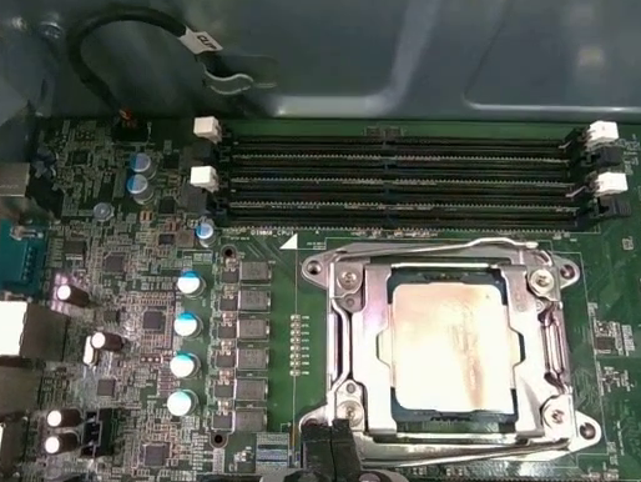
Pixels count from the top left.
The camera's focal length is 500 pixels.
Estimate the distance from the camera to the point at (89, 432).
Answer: That's 15.6cm.
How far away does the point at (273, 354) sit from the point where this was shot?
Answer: The depth is 17.5cm.
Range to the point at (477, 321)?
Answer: About 17.3cm.
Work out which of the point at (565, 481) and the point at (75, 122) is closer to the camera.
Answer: The point at (565, 481) sits closer.
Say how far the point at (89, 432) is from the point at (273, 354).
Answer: Best guess: 6.6cm.
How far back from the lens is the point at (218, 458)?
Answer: I'd estimate 16.4cm.
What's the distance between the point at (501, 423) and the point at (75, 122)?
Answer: approx 19.8cm
